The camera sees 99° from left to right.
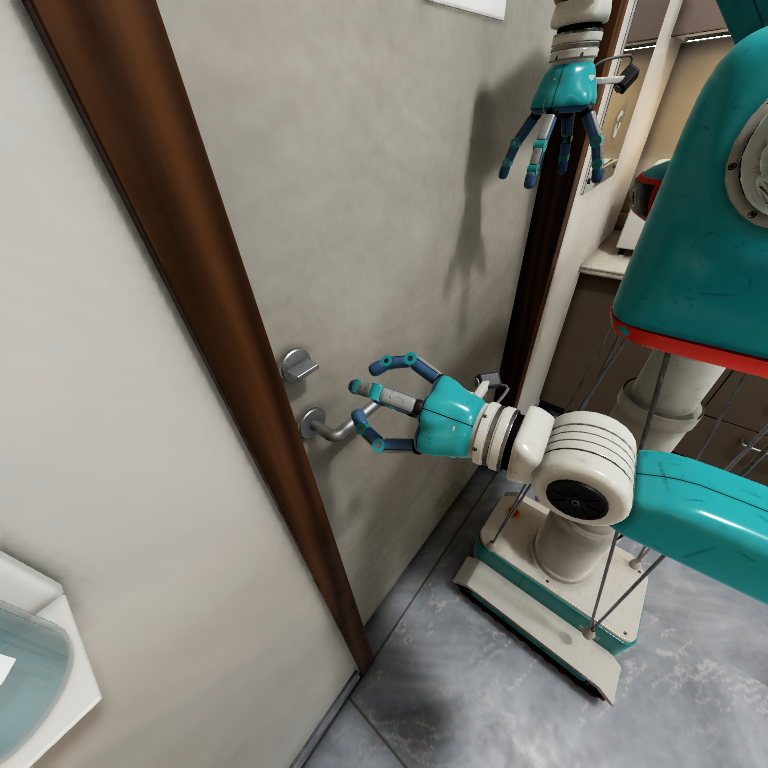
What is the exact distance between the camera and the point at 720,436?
1.345 m

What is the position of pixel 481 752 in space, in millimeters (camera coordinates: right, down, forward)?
(267, 1008, 892)

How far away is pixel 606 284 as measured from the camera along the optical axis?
1.324 meters

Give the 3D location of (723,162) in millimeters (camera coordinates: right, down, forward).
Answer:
(293, -191, 282)

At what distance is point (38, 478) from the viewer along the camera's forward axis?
0.696 ft

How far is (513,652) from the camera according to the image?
3.450ft

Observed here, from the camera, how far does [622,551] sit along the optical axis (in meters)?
1.144

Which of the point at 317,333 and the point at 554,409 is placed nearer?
the point at 317,333

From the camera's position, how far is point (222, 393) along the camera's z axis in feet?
0.928

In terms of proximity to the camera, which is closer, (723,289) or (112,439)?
(112,439)

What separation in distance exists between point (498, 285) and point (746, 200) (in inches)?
24.95

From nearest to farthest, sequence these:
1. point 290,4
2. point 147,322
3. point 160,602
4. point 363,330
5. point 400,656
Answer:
point 147,322
point 290,4
point 160,602
point 363,330
point 400,656

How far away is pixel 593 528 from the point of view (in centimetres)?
80.3

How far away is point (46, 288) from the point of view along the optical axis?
18.3 cm

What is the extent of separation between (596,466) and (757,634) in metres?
1.530

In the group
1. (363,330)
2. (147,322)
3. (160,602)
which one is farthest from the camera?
(363,330)

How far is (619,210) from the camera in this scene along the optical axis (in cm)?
155.2

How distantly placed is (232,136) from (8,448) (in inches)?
11.23

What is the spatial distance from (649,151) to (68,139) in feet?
6.631

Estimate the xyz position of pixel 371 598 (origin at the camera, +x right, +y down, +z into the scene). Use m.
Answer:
(-0.041, 0.704, 1.071)

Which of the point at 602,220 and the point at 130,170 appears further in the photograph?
the point at 602,220

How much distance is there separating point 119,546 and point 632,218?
5.630ft

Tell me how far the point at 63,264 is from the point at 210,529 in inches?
10.59
